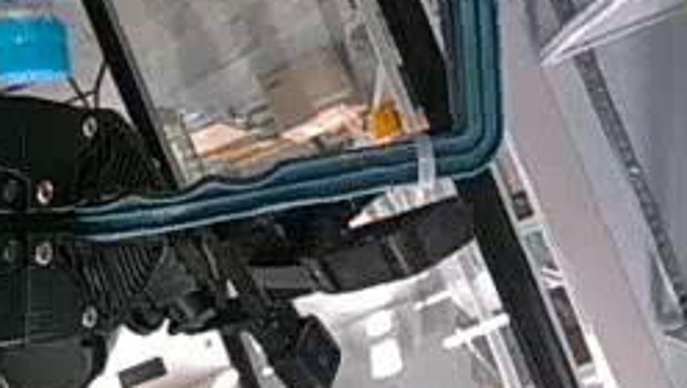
Prompt: What depth would a depth sensor at the camera report for the point at (522,137)?
Response: 56.9 centimeters

Prompt: Relative to the point at (355,239), how far back does the point at (583,109) sit?
Response: 25.8 centimeters

Prompt: Need the farther of the point at (156,56) and the point at (610,242) from the camera.
Response: the point at (156,56)

Prompt: Give the depth of the point at (522,29) relative to the camera.
Response: 57.7 centimeters

Prompt: Where along the depth axis is the point at (300,12), counting from the camera?
Response: 77.8 centimeters

